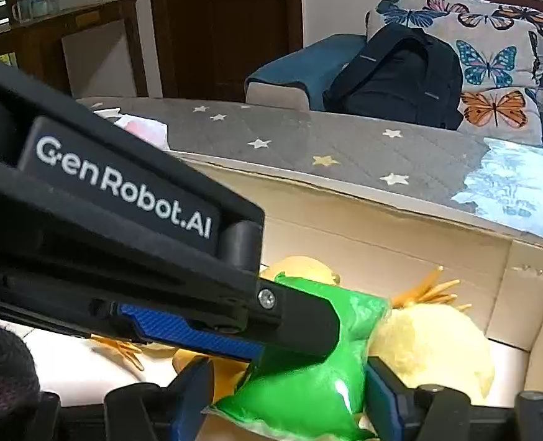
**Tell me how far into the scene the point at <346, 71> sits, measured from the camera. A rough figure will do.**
roughly 128cm

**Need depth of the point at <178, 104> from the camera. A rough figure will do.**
roughly 65cm

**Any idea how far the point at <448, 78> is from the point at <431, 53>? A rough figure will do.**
roughly 9cm

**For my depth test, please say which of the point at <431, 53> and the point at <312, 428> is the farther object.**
the point at <431, 53>

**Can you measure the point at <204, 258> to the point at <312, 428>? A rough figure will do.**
roughly 7cm

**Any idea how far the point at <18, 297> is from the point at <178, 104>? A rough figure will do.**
roughly 56cm

